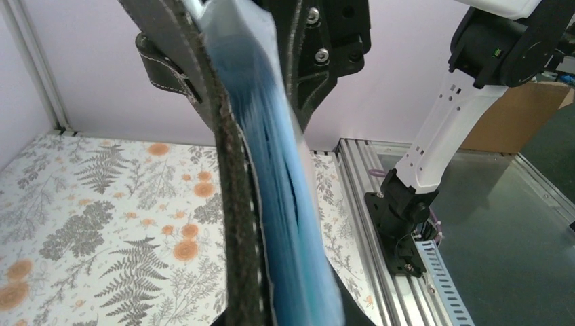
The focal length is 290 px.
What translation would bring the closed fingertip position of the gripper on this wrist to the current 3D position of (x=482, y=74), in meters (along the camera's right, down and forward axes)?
(0.232, -0.140, 0.256)

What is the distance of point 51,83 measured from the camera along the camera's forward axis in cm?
66.4

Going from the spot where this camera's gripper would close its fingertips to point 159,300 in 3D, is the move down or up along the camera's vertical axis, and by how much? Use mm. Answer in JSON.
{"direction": "down", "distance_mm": 174}

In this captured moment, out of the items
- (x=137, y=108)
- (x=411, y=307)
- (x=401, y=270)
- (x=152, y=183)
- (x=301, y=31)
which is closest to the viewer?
(x=301, y=31)

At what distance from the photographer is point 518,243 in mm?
630

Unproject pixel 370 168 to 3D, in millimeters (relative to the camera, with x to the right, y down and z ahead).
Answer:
(210, 15, 754)

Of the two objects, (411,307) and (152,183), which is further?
(152,183)

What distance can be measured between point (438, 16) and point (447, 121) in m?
0.362

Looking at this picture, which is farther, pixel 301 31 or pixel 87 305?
pixel 87 305

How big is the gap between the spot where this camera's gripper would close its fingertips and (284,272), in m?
0.034

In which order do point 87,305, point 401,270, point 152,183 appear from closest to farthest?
1. point 87,305
2. point 401,270
3. point 152,183

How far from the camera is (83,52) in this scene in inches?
24.90

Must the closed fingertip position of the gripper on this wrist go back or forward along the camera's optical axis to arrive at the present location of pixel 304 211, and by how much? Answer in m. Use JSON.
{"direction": "back", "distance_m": 0.025}

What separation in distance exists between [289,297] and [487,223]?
2.490 feet

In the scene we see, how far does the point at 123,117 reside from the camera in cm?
73.8

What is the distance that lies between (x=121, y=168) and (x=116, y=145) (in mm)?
88

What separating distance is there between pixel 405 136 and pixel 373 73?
0.781 feet

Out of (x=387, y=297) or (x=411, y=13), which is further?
(x=411, y=13)

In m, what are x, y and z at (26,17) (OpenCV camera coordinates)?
(-0.521, -0.285, 0.578)

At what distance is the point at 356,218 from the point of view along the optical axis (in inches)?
24.53

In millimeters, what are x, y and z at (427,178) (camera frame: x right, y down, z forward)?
(219, 25, 462)

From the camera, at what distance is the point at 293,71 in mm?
114

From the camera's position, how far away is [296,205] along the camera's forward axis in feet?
0.231

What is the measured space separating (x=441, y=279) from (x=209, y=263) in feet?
1.375

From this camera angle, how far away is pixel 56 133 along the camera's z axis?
0.700m

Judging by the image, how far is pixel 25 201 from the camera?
0.532m

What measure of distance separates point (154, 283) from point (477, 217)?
0.682 m
